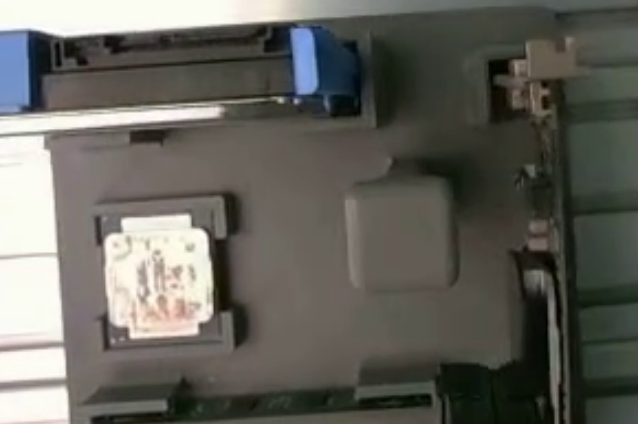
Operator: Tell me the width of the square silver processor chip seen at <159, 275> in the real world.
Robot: About 1.7 in, judging by the image.
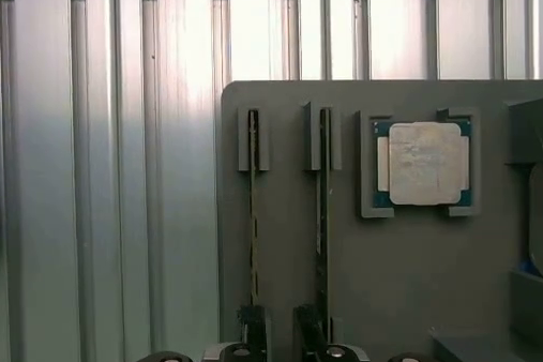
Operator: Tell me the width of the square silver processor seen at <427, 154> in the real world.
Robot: About 1.7 in, judging by the image.
